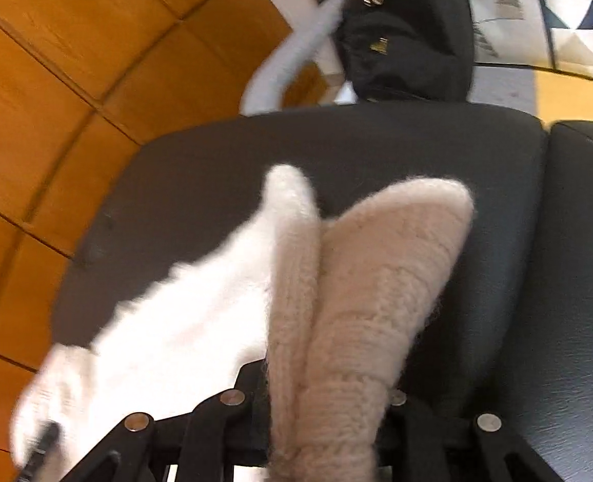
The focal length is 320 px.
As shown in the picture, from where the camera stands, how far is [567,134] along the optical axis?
145 millimetres

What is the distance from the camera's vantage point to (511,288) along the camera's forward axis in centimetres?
13.3

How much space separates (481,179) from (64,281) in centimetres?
88.0

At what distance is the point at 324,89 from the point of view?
1.246 meters

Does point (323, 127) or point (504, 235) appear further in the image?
point (323, 127)

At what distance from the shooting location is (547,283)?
0.122 metres

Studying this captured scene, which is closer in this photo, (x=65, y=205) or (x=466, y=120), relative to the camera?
(x=466, y=120)

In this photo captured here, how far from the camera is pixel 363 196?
0.714ft

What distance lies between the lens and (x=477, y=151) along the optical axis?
181mm

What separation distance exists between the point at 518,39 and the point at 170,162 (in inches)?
24.66

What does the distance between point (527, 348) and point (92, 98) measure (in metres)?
0.967

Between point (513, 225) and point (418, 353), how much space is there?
8.9 cm

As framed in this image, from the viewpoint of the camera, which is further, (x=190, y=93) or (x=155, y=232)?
(x=190, y=93)

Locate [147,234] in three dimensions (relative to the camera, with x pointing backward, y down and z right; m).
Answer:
(-0.415, -0.010, -0.212)

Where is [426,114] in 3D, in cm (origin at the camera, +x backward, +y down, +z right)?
(-22.1, -10.1, 10.1)

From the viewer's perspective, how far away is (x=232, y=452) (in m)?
0.064

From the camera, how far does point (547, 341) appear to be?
0.110m

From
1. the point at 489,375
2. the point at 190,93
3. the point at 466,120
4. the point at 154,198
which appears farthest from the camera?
the point at 190,93

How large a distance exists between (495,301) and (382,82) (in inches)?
17.92

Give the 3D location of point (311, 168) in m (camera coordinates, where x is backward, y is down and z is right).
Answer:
(-0.266, -0.062, 0.013)

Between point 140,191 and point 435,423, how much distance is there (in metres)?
0.590

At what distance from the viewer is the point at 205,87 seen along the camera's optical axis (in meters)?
0.908

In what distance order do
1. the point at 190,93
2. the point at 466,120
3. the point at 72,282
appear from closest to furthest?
the point at 466,120
the point at 72,282
the point at 190,93
